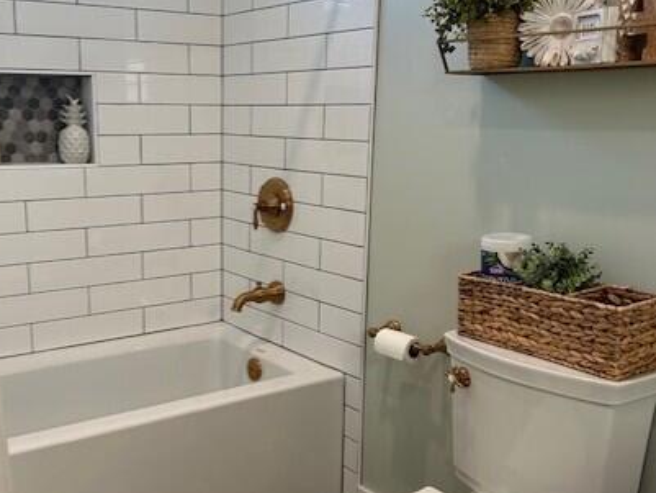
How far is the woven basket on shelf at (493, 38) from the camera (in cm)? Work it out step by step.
Edge pixels: (494, 15), (494, 71)
Real span: about 12.7 cm
Apparent span = 71 - 15 = 56 px
Focal length: about 780 px
Depth = focal length * real span / apparent span = 780 * 12.7 / 56 = 176.9 cm
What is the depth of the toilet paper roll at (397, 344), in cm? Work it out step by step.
Edge pixels: (373, 339), (410, 349)
Real span: about 10.7 cm
Apparent span = sqrt((410 - 373)^2 + (349 - 339)^2) = 38 px
Depth = focal length * real span / apparent span = 780 * 10.7 / 38 = 219.6 cm
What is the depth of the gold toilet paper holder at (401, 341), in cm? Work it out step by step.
Edge pixels: (368, 328), (445, 355)
Real span: about 22.3 cm
Apparent span = sqrt((445 - 368)^2 + (355 - 328)^2) = 82 px
Depth = focal length * real span / apparent span = 780 * 22.3 / 82 = 212.1 cm
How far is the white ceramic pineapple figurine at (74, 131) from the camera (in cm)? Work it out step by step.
Edge pixels: (74, 97), (74, 165)
Real span: about 23.8 cm
Apparent span = 165 - 97 = 68 px
Depth = focal length * real span / apparent span = 780 * 23.8 / 68 = 273.0 cm
